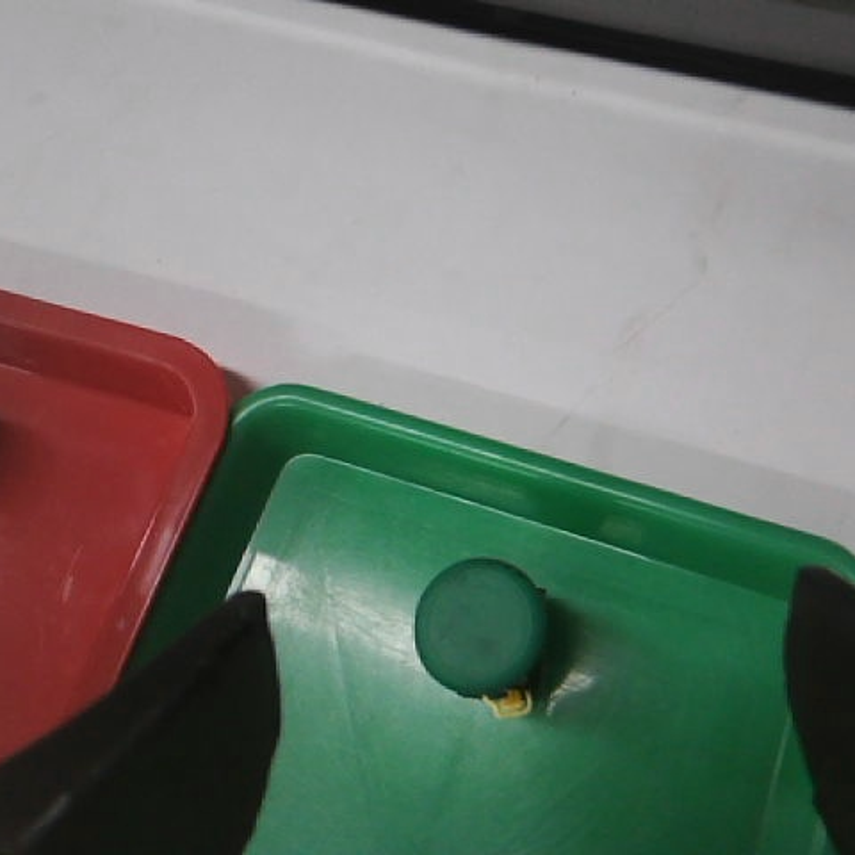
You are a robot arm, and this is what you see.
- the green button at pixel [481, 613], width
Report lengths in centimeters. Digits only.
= 3.7
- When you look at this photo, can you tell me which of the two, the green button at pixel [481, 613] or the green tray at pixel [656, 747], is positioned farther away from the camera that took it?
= green tray
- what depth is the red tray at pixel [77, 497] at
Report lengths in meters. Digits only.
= 0.355
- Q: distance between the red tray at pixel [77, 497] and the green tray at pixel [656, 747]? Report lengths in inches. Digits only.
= 9.6
